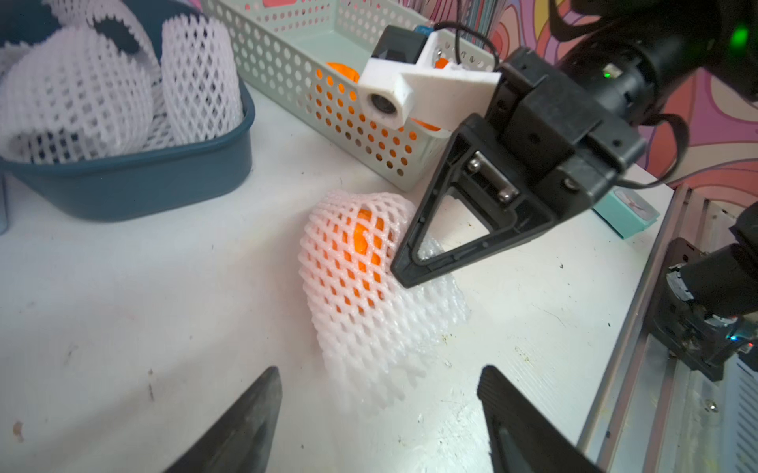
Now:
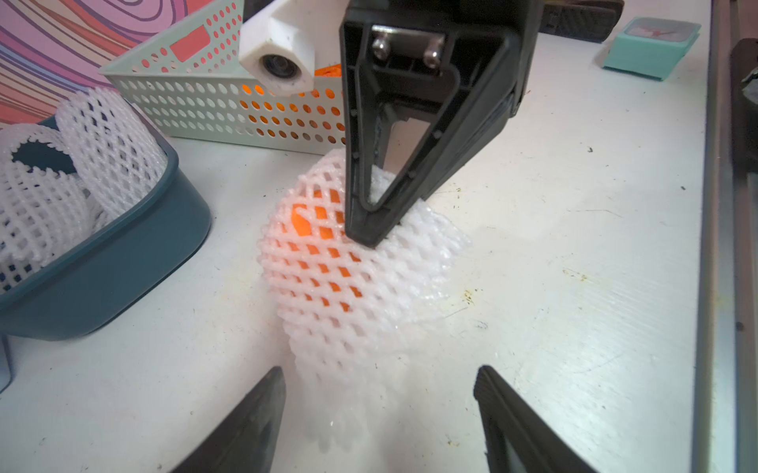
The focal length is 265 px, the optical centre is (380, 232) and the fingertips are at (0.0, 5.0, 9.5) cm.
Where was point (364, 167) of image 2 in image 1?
[424, 230]
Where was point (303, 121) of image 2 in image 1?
[363, 131]
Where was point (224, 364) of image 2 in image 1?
[231, 307]
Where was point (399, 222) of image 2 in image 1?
[431, 280]
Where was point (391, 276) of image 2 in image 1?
[412, 314]
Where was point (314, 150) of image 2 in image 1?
[358, 156]
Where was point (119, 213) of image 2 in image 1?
[187, 136]
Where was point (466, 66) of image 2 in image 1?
[521, 215]
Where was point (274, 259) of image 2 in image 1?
[325, 255]
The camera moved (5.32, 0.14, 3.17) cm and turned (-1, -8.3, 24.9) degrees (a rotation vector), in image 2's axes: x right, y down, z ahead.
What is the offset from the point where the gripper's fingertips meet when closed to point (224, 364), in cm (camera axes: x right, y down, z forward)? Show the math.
Match in image 1: (231, 307)
Lens distortion: small
With the camera's turn undone = (231, 307) rotated by (1, 8.3, -24.9) degrees = (318, 342)
Shift in x = 318 - 224 = 94 px
Pixels from centre = 318 - 380 = -62 px
Depth = (focal length × move right - pixels from centre × move ahead) / shift = (265 × 5.32 - (-62) × 3.17) / 94 = (1409.8 - (-196.54)) / 94 = 1606.34 / 94 = 17.1 cm
Right of the camera ≈ -10.1 cm
Down from the camera ≈ 8.0 cm
Offset = (right, down, depth) - fingertips = (-10.1, 8.0, 17.1) - (0.0, 5.0, 9.5) = (-10.1, 3.0, 7.6) cm
Between the fingers? no
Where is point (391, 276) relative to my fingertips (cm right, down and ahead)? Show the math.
Match in image 1: (412, 314)
Lens distortion: small
With the camera's turn undone = (412, 314) rotated by (1, 8.3, -24.9) degrees = (483, 282)
Shift in x = 483 - 391 = 92 px
Pixels from centre = 483 - 380 = 103 px
Depth = (focal length × move right - pixels from centre × move ahead) / shift = (265 × 5.32 - 103 × 3.17) / 92 = (1409.8 - 326.51) / 92 = 1083.29 / 92 = 11.8 cm
Right of the camera = (x - centre x) × depth / focal length = (391 - 380) × 11.8 / 265 = 0.5 cm
Down from the camera = (y - centre y) × depth / focal length = (276 - 232) × 11.8 / 265 = 2.0 cm
Offset = (right, down, depth) - fingertips = (0.5, 2.0, 11.8) - (0.0, 5.0, 9.5) = (0.5, -3.0, 2.3) cm
Between the fingers? no
